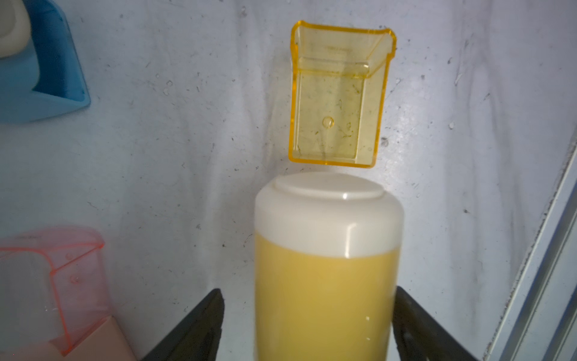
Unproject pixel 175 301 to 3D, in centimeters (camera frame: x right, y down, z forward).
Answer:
(-8.3, 7.6, 13.7)

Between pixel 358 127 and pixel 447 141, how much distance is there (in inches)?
2.21

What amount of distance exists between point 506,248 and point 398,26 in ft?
0.497

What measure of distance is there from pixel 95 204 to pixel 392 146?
190 mm

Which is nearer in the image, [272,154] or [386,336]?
[386,336]

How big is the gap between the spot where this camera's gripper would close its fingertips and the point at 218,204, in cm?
7.2

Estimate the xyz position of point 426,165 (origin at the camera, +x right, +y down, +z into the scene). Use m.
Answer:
(0.080, -0.009, 0.128)

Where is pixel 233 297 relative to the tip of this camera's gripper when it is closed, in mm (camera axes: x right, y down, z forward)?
(-44, 23, 42)

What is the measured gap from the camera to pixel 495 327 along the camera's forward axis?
14.2cm

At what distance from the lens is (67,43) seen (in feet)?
0.377

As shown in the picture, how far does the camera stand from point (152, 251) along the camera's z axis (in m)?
0.132

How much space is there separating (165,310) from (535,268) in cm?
25.3

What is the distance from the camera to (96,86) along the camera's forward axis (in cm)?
12.0

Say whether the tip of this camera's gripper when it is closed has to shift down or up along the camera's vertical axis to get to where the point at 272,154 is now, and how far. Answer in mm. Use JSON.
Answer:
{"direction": "up", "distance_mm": 66}

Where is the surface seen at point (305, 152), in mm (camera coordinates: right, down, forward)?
(5, -17, 125)

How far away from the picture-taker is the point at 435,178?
0.422 ft

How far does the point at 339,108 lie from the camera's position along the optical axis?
123 millimetres

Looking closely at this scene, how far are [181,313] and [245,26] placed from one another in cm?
17.6

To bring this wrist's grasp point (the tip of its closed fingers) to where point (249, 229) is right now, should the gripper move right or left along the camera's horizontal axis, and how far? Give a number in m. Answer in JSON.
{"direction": "left", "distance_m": 0.032}

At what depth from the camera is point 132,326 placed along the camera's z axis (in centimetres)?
13.9

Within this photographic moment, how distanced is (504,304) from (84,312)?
11.33 inches

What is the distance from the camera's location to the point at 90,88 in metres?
0.120

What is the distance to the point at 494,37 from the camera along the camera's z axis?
119mm

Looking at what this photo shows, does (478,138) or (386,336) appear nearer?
(386,336)

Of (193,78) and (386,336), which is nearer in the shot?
(386,336)
